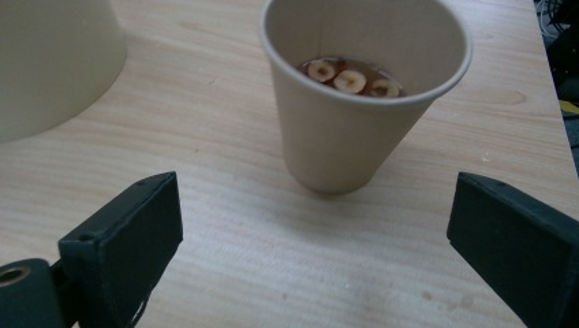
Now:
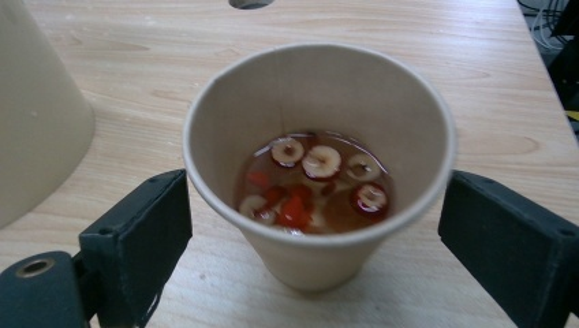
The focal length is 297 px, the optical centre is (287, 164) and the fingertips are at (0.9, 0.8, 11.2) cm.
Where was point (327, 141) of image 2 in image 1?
[355, 67]
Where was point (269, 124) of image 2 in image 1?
[309, 45]
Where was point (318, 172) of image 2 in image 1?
[347, 89]
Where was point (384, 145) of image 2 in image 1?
[405, 70]
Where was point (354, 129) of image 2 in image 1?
[381, 56]
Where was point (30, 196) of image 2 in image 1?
[73, 103]
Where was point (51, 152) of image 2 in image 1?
[94, 64]
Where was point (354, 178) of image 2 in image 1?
[376, 96]
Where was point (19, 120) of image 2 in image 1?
[73, 27]
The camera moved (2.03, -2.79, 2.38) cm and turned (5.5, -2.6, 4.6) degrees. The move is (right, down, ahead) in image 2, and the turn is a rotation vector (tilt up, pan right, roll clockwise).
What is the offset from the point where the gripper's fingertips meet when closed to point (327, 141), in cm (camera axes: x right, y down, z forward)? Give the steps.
In image 1: (355, 67)
Lens distortion: small
Without the rotation = (355, 67) rotated by (-5.5, 2.6, -4.6) degrees = (361, 91)
Parallax in y = 91 - 141 = -50 px
Pixels from centre = 91 - 164 = -73 px
Depth = (focal length × move down - pixels from centre × move ahead) / parallax = (297 × (-2.79) - (-73) × 2.38) / (-50) = (-828.63 - (-173.74)) / (-50) = -654.89 / (-50) = 13.1 cm
Right of the camera = (x - centre x) × depth / focal length = (327 - 287) × 13.1 / 297 = 1.8 cm
Down from the camera = (y - centre y) × depth / focal length = (141 - 164) × 13.1 / 297 = -1.0 cm
Offset = (right, down, depth) - fingertips = (1.8, -1.0, 13.1) - (0.9, 0.8, 11.2) = (0.9, -1.8, 1.9) cm
Between the fingers? no
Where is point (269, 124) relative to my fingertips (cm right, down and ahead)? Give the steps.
In image 1: (309, 45)
Lens distortion: small
Without the rotation = (309, 45) rotated by (-5.5, 2.6, -4.6) degrees = (313, 75)
Parallax in y = 75 - 124 = -49 px
Pixels from centre = 75 - 164 = -89 px
Depth = (focal length × move down - pixels from centre × move ahead) / parallax = (297 × (-2.79) - (-89) × 2.38) / (-49) = (-828.63 - (-211.82)) / (-49) = -616.81 / (-49) = 12.6 cm
Right of the camera = (x - centre x) × depth / focal length = (269 - 287) × 12.6 / 297 = -0.8 cm
Down from the camera = (y - centre y) × depth / focal length = (124 - 164) × 12.6 / 297 = -1.7 cm
Offset = (right, down, depth) - fingertips = (-0.8, -1.7, 12.6) - (0.9, 0.8, 11.2) = (-1.7, -2.5, 1.4) cm
Between the fingers? no
